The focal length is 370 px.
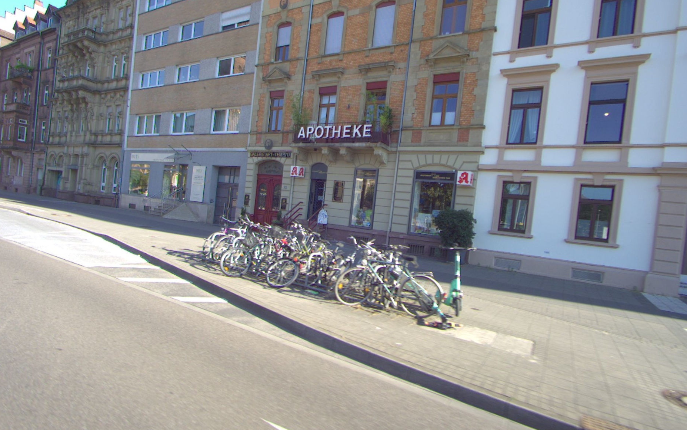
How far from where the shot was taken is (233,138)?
2219 centimetres

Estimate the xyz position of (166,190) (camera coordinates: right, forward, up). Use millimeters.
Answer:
(-12632, 25993, 1699)

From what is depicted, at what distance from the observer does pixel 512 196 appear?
46.8 ft

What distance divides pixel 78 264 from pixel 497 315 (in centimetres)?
849

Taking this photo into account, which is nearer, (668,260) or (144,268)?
(144,268)

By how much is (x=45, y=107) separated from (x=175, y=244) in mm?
36180

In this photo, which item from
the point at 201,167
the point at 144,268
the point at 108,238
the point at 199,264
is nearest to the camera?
the point at 144,268

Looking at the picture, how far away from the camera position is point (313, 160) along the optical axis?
62.2ft

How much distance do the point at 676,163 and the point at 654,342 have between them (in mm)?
8192

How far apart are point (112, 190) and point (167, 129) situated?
869 centimetres

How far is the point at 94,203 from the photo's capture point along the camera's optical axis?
30321 mm

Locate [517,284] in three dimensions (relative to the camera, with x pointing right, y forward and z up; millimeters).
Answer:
(5310, 11125, -2037)

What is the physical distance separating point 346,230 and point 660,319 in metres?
12.0

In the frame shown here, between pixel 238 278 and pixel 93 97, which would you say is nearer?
pixel 238 278

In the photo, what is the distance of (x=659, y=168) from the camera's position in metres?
11.7

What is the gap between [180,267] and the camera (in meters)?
7.63

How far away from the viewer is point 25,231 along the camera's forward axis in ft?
37.0

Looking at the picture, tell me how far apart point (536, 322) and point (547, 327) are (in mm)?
337

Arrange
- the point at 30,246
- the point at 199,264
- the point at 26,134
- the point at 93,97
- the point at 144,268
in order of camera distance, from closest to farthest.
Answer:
the point at 144,268 < the point at 199,264 < the point at 30,246 < the point at 93,97 < the point at 26,134

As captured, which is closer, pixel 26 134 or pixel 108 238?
pixel 108 238

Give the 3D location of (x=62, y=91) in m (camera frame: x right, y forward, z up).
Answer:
(-23.82, 31.12, 10.10)

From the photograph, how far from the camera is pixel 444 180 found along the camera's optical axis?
1532cm

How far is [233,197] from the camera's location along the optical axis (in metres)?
22.7
